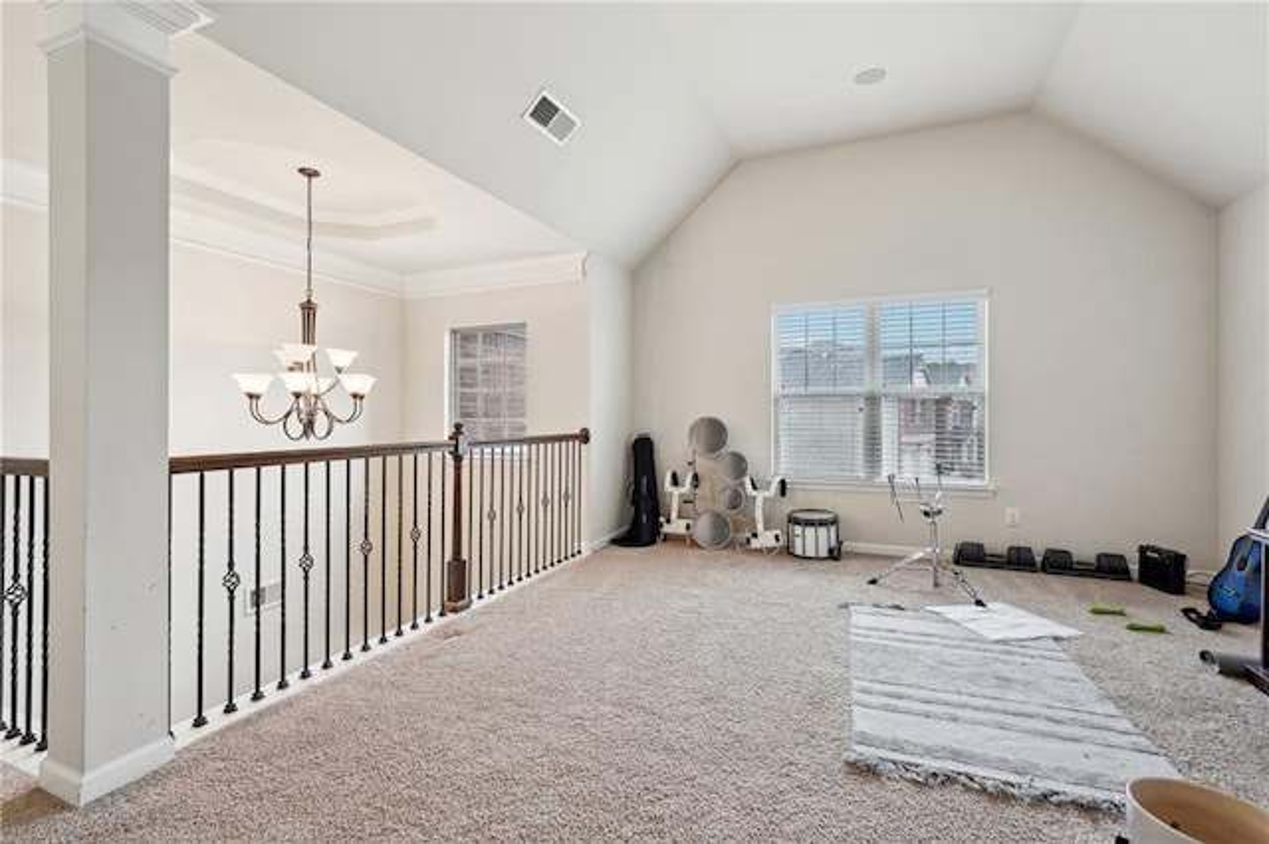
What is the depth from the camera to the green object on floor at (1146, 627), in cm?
293.8
